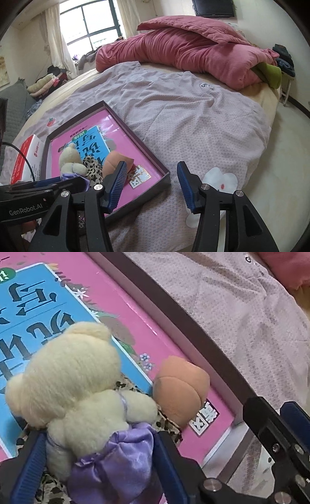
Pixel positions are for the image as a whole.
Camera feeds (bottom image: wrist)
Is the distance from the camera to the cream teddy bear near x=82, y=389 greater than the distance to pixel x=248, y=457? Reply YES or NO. NO
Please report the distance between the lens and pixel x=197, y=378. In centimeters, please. 16.4 cm
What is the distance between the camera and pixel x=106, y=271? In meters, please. 0.231 m
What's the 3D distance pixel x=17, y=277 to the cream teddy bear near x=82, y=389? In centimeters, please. 15.2 cm
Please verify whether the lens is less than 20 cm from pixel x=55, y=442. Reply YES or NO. YES
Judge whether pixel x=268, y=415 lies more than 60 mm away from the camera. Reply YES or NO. YES
